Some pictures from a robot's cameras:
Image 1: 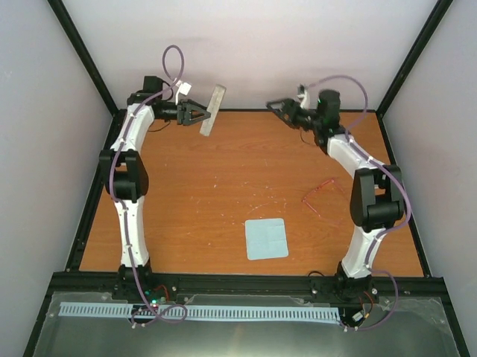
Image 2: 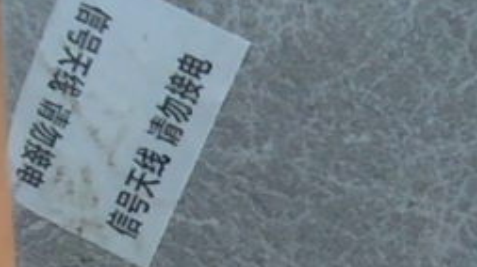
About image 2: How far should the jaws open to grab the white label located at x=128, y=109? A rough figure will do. approximately 19 millimetres
